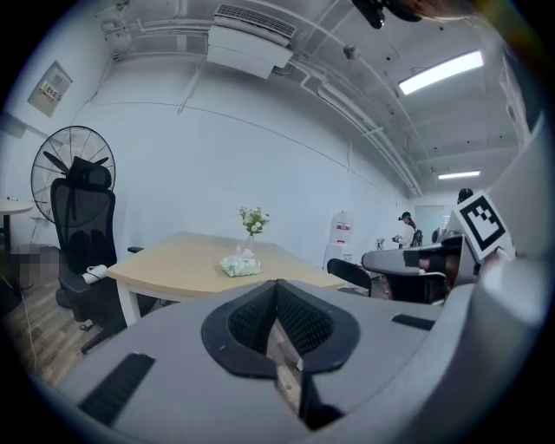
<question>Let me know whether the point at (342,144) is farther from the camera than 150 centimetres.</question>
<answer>Yes.</answer>
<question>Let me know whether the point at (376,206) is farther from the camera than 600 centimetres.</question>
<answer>No.</answer>
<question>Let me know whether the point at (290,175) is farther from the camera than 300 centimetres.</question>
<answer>No.</answer>
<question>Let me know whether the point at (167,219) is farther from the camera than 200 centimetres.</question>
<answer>No.</answer>
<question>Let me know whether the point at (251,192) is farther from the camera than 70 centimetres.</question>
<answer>Yes.</answer>
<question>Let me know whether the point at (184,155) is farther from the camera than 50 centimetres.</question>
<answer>Yes.</answer>
